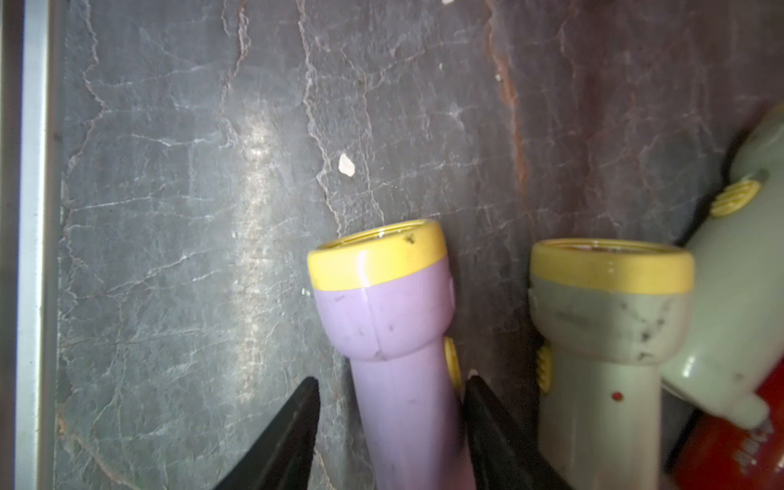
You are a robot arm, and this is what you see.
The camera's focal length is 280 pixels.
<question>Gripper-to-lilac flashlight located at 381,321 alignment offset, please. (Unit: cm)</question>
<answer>Left 0.2 cm / up 3.6 cm</answer>
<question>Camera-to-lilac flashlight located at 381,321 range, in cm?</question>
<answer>Approximately 7.5 cm</answer>
